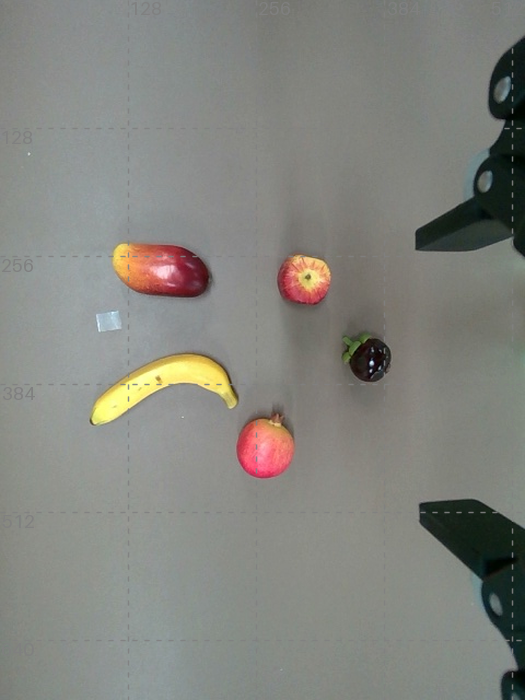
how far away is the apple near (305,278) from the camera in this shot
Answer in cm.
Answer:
54.0 cm.
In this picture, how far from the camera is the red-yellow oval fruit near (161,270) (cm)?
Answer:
50.9 cm.
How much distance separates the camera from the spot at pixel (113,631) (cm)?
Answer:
59.0 cm.
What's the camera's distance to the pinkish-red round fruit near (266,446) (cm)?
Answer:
54.3 cm.
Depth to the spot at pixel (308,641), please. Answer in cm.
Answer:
65.0 cm.
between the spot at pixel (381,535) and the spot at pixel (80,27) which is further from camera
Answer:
The spot at pixel (381,535).
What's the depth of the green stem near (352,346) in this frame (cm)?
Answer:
59.5 cm.
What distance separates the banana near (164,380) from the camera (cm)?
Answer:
54.4 cm.
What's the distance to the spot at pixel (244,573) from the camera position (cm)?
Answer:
62.1 cm.
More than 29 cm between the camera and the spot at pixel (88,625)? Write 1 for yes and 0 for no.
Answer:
1
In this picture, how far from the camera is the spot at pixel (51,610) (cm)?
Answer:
57.2 cm.
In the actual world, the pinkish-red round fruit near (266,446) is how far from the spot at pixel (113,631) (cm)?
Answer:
35.1 cm.
